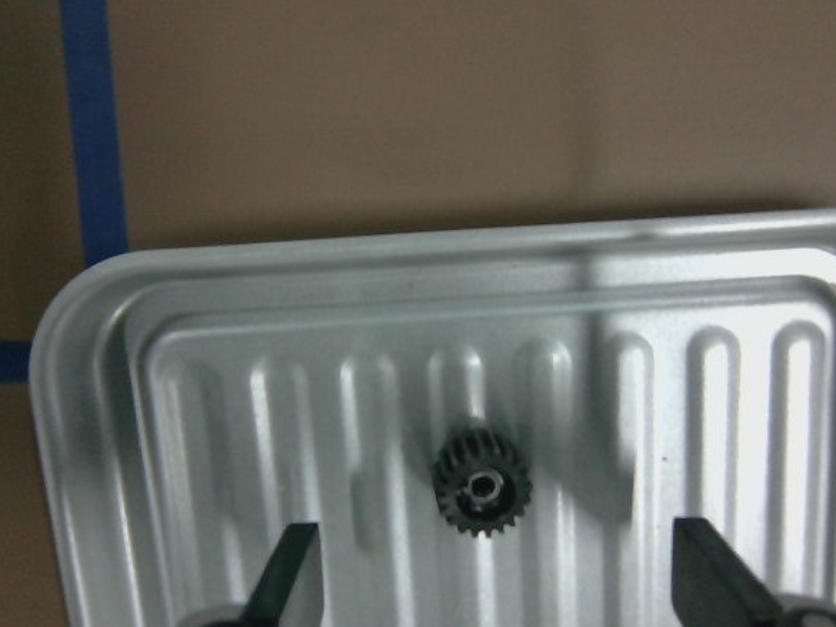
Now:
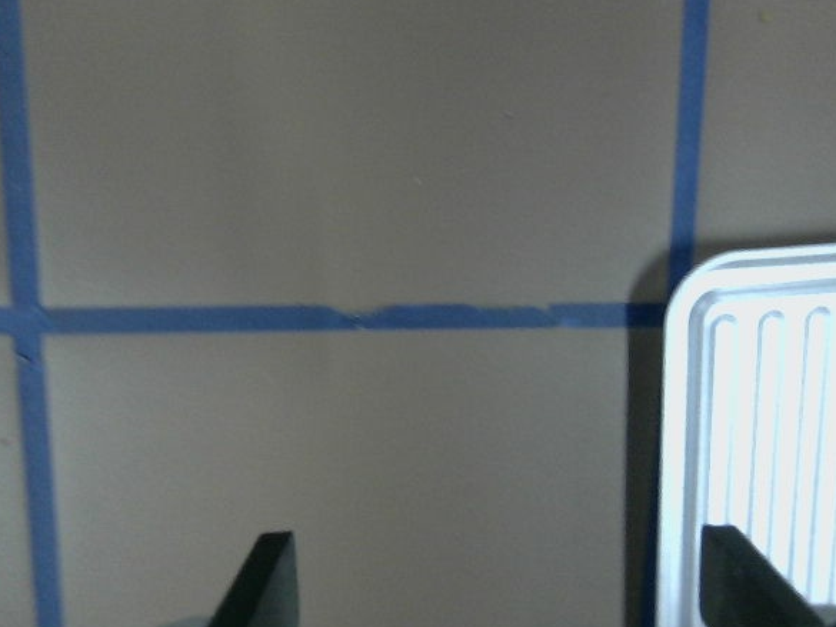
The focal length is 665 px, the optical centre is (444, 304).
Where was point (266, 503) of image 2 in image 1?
out of view
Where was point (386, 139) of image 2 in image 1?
out of view
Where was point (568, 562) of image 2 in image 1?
out of view
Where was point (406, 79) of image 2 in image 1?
out of view
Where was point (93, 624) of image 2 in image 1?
out of view
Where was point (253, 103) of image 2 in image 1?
out of view
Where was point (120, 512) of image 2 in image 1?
out of view
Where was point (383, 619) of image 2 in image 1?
out of view
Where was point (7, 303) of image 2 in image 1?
out of view
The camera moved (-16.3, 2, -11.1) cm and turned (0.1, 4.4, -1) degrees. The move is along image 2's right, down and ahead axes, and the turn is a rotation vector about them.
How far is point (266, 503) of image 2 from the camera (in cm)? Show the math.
In image 1: out of view, so can't triangulate
Depth ≈ 26.3 cm
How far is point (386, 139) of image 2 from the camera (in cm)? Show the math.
In image 1: out of view, so can't triangulate
Depth ≈ 24.6 cm
